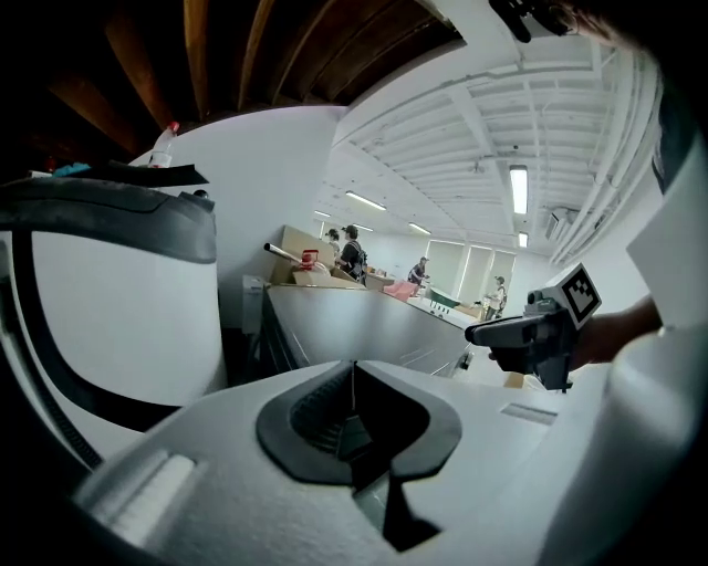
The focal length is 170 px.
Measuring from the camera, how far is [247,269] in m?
1.35

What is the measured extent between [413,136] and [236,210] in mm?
2252

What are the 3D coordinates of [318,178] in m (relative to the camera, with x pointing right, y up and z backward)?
(-0.355, 1.015, -1.505)

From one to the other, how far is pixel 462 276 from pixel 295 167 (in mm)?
6084

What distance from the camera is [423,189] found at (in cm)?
320.4

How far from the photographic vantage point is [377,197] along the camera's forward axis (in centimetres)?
430.7

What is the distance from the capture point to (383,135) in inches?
73.38

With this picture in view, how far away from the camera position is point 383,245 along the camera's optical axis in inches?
259.34

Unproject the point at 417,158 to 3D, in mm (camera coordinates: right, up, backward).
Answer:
(1008, 1908, -2193)

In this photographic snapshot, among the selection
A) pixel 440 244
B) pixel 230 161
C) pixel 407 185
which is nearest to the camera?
pixel 230 161

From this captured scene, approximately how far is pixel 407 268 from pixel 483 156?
15.856 ft

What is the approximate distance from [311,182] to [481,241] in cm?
606.8

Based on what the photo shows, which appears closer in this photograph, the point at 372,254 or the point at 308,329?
the point at 308,329

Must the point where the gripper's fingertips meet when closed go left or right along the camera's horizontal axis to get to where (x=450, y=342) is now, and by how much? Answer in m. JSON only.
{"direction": "right", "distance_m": 0.268}

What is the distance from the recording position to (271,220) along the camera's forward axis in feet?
4.47

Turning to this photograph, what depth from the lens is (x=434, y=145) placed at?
5.768ft

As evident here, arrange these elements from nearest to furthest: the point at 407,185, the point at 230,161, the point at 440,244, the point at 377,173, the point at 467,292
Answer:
1. the point at 230,161
2. the point at 377,173
3. the point at 407,185
4. the point at 467,292
5. the point at 440,244

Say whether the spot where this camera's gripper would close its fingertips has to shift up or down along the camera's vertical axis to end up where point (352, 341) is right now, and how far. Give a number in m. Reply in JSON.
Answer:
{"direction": "down", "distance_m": 0.075}

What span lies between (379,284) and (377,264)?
1622 mm

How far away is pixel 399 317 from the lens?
0.55 meters

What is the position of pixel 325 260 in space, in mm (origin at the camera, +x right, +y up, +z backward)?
(-278, 194, -1651)

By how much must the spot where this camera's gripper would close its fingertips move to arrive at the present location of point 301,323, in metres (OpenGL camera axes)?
(-0.125, -0.045, -0.249)

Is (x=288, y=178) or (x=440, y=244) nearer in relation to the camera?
(x=288, y=178)

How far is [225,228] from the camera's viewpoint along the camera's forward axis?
113.3cm

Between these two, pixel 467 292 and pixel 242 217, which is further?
pixel 467 292

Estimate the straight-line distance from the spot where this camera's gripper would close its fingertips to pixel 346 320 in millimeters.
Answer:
332

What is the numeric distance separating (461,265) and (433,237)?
4.930 feet
